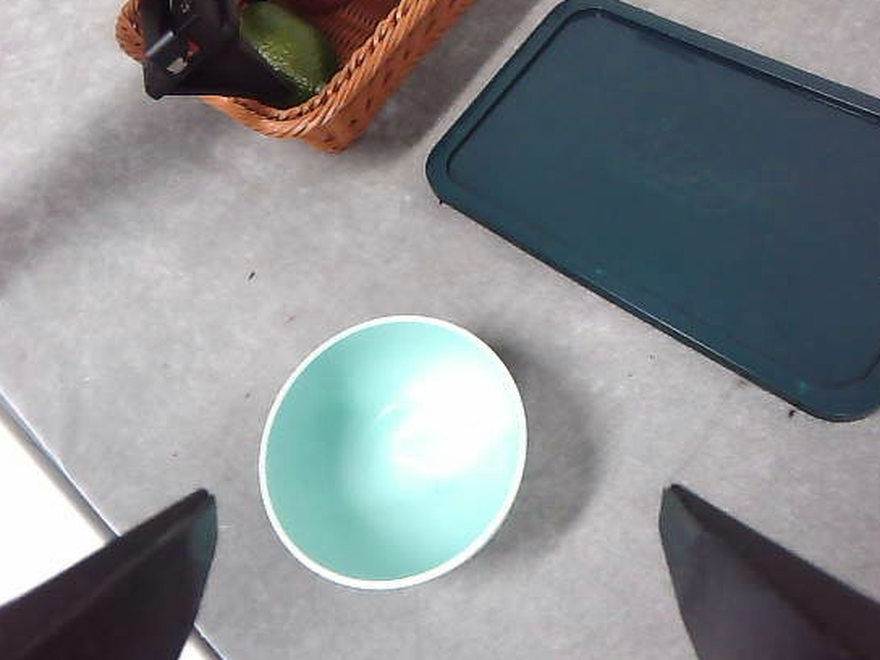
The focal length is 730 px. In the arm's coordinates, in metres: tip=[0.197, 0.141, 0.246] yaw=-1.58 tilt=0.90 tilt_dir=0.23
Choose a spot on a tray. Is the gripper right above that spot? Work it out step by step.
Tray: at (701, 193)
Spot straight below the gripper: (585, 647)
Gap right in the picture ≈ 0.080 m
Gap up in the picture ≈ 0.216 m
Picture right, in the arm's axes = (cos(yaw), sin(yaw)) = (cos(-1.58), sin(-1.58)) = (-0.009, -1.000)
Picture up, in the arm's axes = (-sin(yaw), cos(yaw)) = (1.000, -0.009)
Move = gap right × picture right + gap up × picture up = 0.080 × (-0.009, -1.000) + 0.216 × (1.000, -0.009) = (0.215, -0.082) m
Target = tip + move = (0.197, 0.141) + (0.215, -0.082) = (0.412, 0.059) m
Length of the move = √(0.215² + (-0.082)²) = 0.230 m
Lined up (within 0.02 m)? 0.230 ≥ 0.02, so no
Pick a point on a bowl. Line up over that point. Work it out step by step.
Bowl: at (395, 450)
Spot straight below the gripper: (585, 647)
Gap right in the picture ≈ -0.087 m
Gap up in the picture ≈ 0.092 m
Picture right, in the arm's axes = (cos(yaw), sin(yaw)) = (cos(-1.58), sin(-1.58)) = (-0.009, -1.000)
Picture up, in the arm's axes = (-sin(yaw), cos(yaw)) = (1.000, -0.009)
Move = gap right × picture right + gap up × picture up = -0.087 × (-0.009, -1.000) + 0.092 × (1.000, -0.009) = (0.093, 0.086) m
Target = tip + move = (0.197, 0.141) + (0.093, 0.086) = (0.290, 0.227) m
Length of the move = √(0.093² + 0.086²) = 0.127 m
Already lined up (within 0.02 m)? 0.127 ≥ 0.02, so no
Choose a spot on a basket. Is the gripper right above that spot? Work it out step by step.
Basket: at (363, 81)
Spot straight below the gripper: (585, 647)
Gap right in the picture ≈ -0.088 m
Gap up in the picture ≈ 0.278 m
Picture right, in the arm's axes = (cos(yaw), sin(yaw)) = (cos(-1.58), sin(-1.58)) = (-0.009, -1.000)
Picture up, in the arm's axes = (-sin(yaw), cos(yaw)) = (1.000, -0.009)
Move = gap right × picture right + gap up × picture up = -0.088 × (-0.009, -1.000) + 0.278 × (1.000, -0.009) = (0.279, 0.085) m
Target = tip + move = (0.197, 0.141) + (0.279, 0.085) = (0.476, 0.226) m
Length of the move = √(0.279² + 0.085²) = 0.292 m
Lined up (within 0.02 m)? 0.292 ≥ 0.02, so no
